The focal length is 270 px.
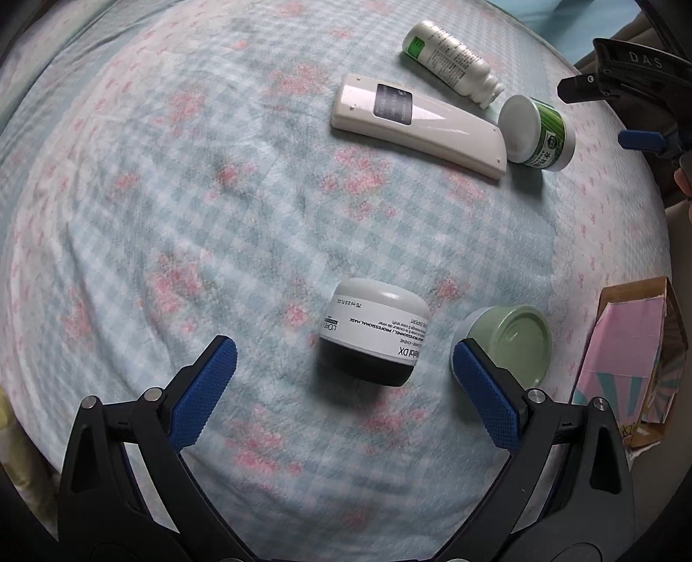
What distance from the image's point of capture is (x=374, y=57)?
0.647ft

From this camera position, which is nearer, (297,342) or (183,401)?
(183,401)

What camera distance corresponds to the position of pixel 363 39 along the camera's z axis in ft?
0.653

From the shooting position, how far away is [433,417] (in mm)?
155

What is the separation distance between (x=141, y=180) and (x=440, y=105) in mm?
243

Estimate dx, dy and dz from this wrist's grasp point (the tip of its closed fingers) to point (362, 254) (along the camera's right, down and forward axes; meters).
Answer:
(0.010, -0.042, 0.036)

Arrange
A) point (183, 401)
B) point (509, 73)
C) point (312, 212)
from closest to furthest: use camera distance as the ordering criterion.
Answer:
point (183, 401) → point (312, 212) → point (509, 73)

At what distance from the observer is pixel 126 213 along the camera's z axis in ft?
0.475

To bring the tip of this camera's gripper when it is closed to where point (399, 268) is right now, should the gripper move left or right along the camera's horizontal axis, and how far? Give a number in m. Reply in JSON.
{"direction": "right", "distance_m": 0.034}

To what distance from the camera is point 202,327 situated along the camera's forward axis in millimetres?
144

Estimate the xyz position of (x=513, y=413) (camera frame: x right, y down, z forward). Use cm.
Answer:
(5.0, 4.4, 6.0)

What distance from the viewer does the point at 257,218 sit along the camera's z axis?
160 millimetres

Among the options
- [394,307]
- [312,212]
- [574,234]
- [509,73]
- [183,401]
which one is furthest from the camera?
[509,73]

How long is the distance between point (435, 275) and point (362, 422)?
10.7 cm

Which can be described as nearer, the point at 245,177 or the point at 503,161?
the point at 245,177

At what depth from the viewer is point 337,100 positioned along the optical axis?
0.167m

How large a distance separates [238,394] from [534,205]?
0.281 m

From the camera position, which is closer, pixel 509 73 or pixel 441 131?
pixel 441 131

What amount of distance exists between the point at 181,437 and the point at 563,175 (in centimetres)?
36.7

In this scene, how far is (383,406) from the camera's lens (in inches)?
5.99

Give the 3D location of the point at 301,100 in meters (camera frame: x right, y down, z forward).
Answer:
(-0.035, -0.130, 0.178)

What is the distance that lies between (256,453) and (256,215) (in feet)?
0.509

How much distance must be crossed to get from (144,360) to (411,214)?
0.685ft

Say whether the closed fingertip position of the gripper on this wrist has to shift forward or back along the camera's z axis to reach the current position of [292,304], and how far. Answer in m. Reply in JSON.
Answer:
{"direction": "forward", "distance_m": 0.025}

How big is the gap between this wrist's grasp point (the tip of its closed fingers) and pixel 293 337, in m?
0.038

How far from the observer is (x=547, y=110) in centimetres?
14.7

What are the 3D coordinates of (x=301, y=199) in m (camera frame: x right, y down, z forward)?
(-0.029, -0.043, 0.166)
